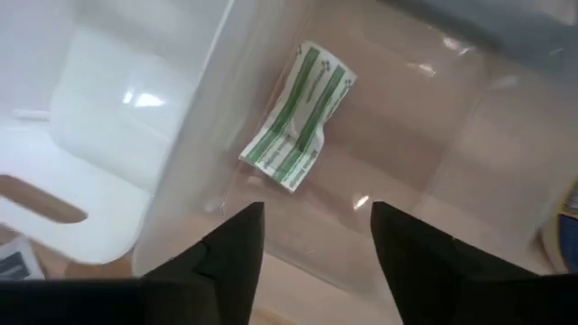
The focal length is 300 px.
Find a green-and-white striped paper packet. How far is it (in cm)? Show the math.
Pixel: (298, 117)
Endpoints: (268, 175), (333, 55)
Size in the image = sqrt((333 - 268)^2 + (175 - 55)^2) = 136 px
True size ≈ 8.3 cm
Distance = focal length * true size / size in the image = 300 * 8.3 / 136 = 18.3 cm
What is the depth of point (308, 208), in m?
0.199
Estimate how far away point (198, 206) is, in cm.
20.3
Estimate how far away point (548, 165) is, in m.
0.182
